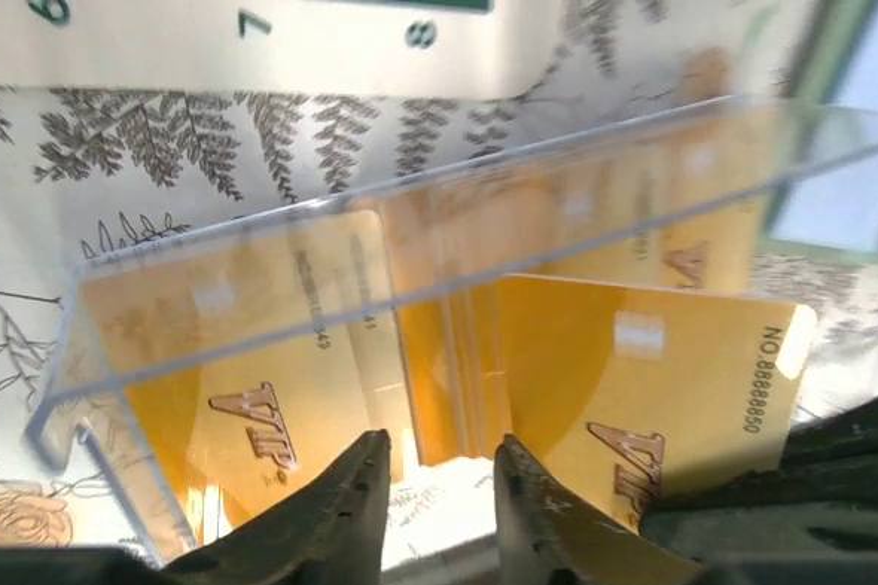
How far sideways must you move the gripper to be aligned with the orange-yellow credit card at (x=652, y=372)?
Answer: 1.7 in to the right
